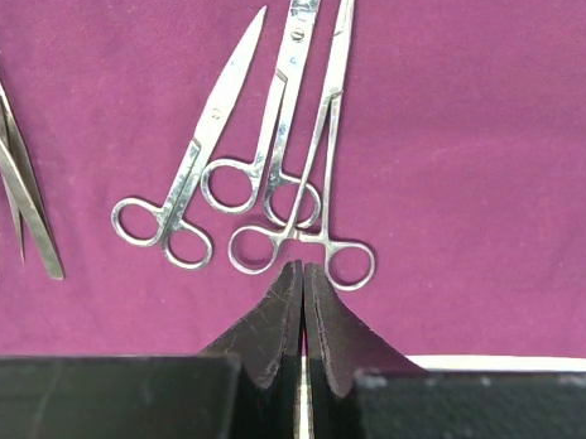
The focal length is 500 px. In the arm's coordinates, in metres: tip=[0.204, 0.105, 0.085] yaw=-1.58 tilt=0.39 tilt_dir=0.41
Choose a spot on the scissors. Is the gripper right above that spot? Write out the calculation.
Scissors: at (224, 96)
Where the gripper would land: (334, 170)
Gap right in the image ≈ -0.045 m
Gap up in the image ≈ 0.031 m
Image right, in the arm's axes = (cos(yaw), sin(yaw)) = (cos(-1.58), sin(-1.58)) = (-0.009, -1.000)
Image up, in the arm's axes = (-sin(yaw), cos(yaw)) = (1.000, -0.009)
Move = gap right · image right + gap up · image up = -0.045 · (-0.009, -1.000) + 0.031 · (1.000, -0.009) = (0.031, 0.045) m
Target = tip + move = (0.204, 0.105) + (0.031, 0.045) = (0.235, 0.150) m
Length of the move = √(0.031² + 0.045²) = 0.055 m
Lined up (within 0.02 m)? 0.055 ≥ 0.02, so no
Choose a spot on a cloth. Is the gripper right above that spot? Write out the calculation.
Cloth: at (523, 30)
Where the gripper would land: (334, 170)
Gap right in the image ≈ 0.066 m
Gap up in the image ≈ 0.060 m
Image right, in the arm's axes = (cos(yaw), sin(yaw)) = (cos(-1.58), sin(-1.58)) = (-0.009, -1.000)
Image up, in the arm's axes = (-sin(yaw), cos(yaw)) = (1.000, -0.009)
Move = gap right · image right + gap up · image up = 0.066 · (-0.009, -1.000) + 0.060 · (1.000, -0.009) = (0.059, -0.067) m
Target = tip + move = (0.204, 0.105) + (0.059, -0.067) = (0.263, 0.038) m
Length of the move = √(0.059² + (-0.067)²) = 0.089 m
Lined up (within 0.02 m)? 0.089 ≥ 0.02, so no
